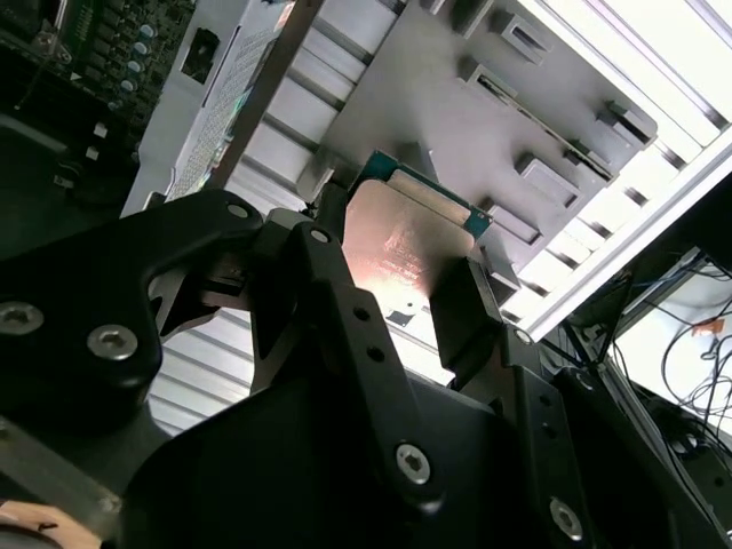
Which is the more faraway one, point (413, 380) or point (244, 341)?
point (244, 341)

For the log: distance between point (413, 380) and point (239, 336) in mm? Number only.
421

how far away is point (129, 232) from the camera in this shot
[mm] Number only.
84

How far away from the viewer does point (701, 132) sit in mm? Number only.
362

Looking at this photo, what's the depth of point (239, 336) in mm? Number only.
480

